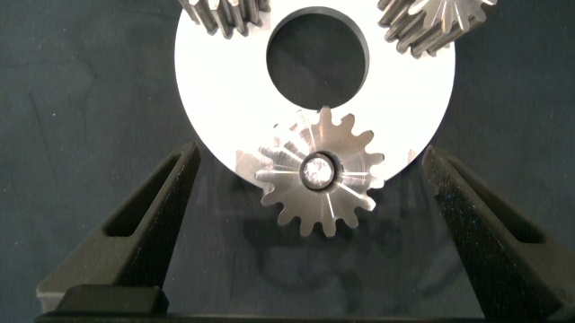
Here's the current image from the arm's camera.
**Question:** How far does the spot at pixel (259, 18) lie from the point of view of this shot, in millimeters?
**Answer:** around 139 mm

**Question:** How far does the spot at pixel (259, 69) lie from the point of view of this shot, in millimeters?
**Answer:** around 140 mm

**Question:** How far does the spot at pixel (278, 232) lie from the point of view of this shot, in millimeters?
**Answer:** around 151 mm

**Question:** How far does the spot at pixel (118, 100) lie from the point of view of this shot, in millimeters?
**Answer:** around 145 mm

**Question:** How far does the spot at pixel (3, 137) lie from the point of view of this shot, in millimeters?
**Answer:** around 142 mm

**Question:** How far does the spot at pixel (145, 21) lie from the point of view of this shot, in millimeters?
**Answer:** around 145 mm

